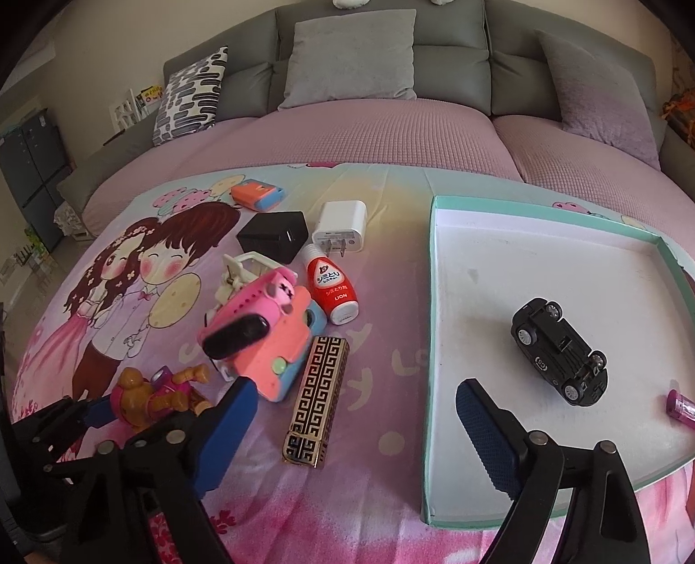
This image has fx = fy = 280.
<question>how far is pixel (x=174, y=375) from pixel (x=421, y=117) in real life
Use mm. Just the number.</question>
<answer>604</answer>
<question>how far is pixel (x=405, y=227) from pixel (x=192, y=164) in real life
Use mm. Just the number.</question>
<answer>559</answer>
<question>how far is pixel (x=383, y=111) from pixel (x=202, y=435) in real life
Use mm. Just the number.</question>
<answer>654</answer>
<question>What distance is pixel (x=405, y=227) from the camera at? Use mm. Just the number.</question>
<answer>246</answer>
<question>Seen from the camera, which is farther off, pixel (x=202, y=435) or pixel (x=421, y=117)?</question>
<answer>pixel (x=421, y=117)</answer>
<question>depth from camera for pixel (x=279, y=388)
Use mm. Just the number.</question>
<answer>148</answer>
<question>Find the depth of pixel (x=192, y=164). Use mm. Just the number.</question>
<answer>538</answer>
